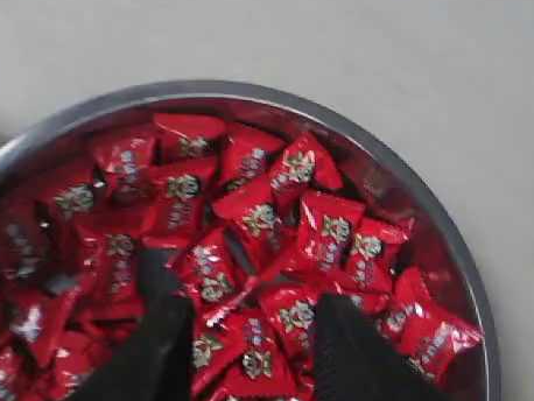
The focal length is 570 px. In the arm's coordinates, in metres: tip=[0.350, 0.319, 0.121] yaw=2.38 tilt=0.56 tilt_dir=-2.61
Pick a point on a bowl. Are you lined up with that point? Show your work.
Bowl: pixel (381, 180)
Spot straight below the gripper: (201, 310)
Error right in the image ≈ 0.076 m
Error up in the image ≈ 0.057 m
Image right, in the arm's axes = (cos(yaw), sin(yaw)) = (cos(2.38), sin(2.38)) = (-0.724, 0.690)
Image up, in the arm's axes = (-sin(yaw), cos(yaw)) = (-0.690, -0.724)
Move = error right * image right + error up * image up = 0.076 * (-0.724, 0.690) + 0.057 * (-0.690, -0.724) = (-0.094, 0.011) m
Target = tip + move = (0.350, 0.319) + (-0.094, 0.011) = (0.256, 0.330) m
Distance to move = sqrt((-0.094)^2 + 0.011^2) = 0.095 m
Lined up (within 0.02 m)? 0.095 >= 0.02, so no
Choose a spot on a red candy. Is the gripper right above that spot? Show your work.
Red candy: pixel (187, 135)
Spot straight below the gripper: (201, 310)
Error right in the image ≈ -0.010 m
Error up in the image ≈ 0.071 m
Image right, in the arm's axes = (cos(yaw), sin(yaw)) = (cos(2.38), sin(2.38)) = (-0.724, 0.690)
Image up, in the arm's axes = (-sin(yaw), cos(yaw)) = (-0.690, -0.724)
Move = error right * image right + error up * image up = -0.010 * (-0.724, 0.690) + 0.071 * (-0.690, -0.724) = (-0.042, -0.058) m
Target = tip + move = (0.350, 0.319) + (-0.042, -0.058) = (0.308, 0.261) m
Distance to move = sqrt((-0.042)^2 + (-0.058)^2) = 0.072 m
Lined up (within 0.02 m)? 0.072 >= 0.02, so no
